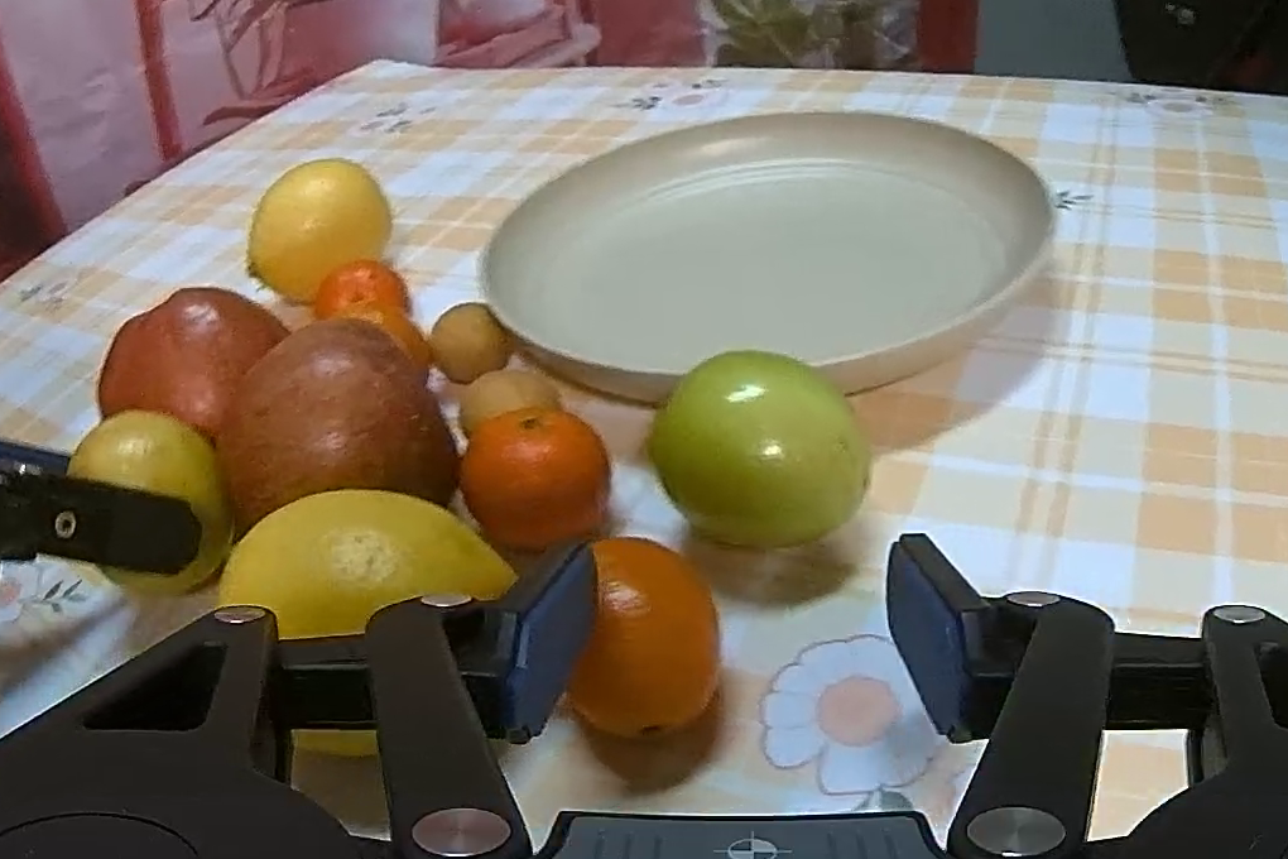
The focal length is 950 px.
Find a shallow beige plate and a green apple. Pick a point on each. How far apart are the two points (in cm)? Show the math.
Shallow beige plate: pixel (858, 246), depth ≈ 33.7 cm
Green apple: pixel (759, 446), depth ≈ 20.2 cm
Offset in the image plane ≈ 6.7 cm
Depth offset = 33.7 − 20.2 = 13.5 cm
Straight-line distance = √(offset in the image plane² + depth offset²) = √(6.7² + 13.5²) = 15.1 cm
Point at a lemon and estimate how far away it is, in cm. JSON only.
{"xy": [325, 212], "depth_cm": 33.9}
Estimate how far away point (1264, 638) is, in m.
0.081
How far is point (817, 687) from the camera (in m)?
0.186
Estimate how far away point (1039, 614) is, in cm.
9.4
